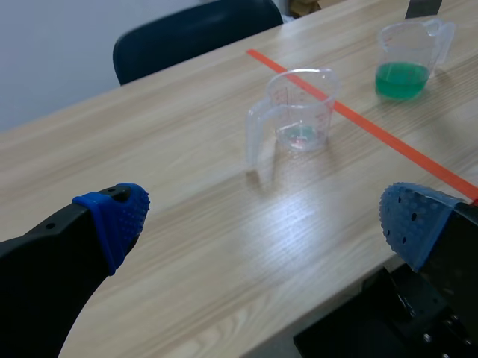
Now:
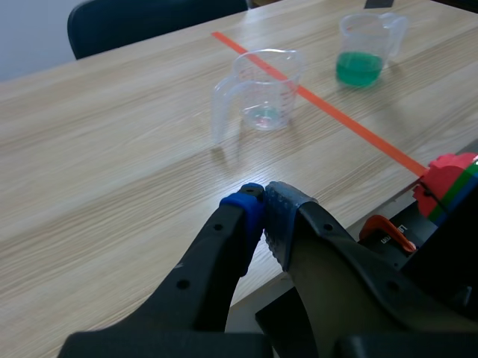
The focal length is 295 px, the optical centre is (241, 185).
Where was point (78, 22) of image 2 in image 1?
[122, 50]
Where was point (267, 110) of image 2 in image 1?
[303, 130]
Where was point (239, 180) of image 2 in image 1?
[273, 205]
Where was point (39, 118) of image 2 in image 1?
[88, 143]
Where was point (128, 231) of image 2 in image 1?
[166, 256]
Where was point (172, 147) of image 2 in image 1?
[208, 170]
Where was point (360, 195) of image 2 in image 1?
hidden
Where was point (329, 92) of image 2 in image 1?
[369, 107]
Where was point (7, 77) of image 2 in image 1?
[64, 103]
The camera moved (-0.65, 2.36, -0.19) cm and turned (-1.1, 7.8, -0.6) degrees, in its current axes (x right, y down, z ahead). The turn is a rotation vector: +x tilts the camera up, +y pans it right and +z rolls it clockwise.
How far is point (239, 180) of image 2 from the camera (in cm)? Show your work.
In image 1: (273, 205)
Lens distortion: small
Without the rotation = (273, 205) rotated by (1.1, -7.8, 0.6) degrees = (233, 199)
Parallax in y = 199 - 180 = 19 px
Pixels from centre = 199 - 185 = 14 px
Depth = (focal length × move down - pixels from centre × move ahead) / parallax = (295 × 2.36 - 14 × (-0.19)) / 19 = (696.2 - (-2.66)) / 19 = 698.86 / 19 = 36.8 cm
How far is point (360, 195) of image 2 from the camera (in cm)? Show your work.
In image 1: hidden, so can't triangulate
Depth ≈ 34.3 cm
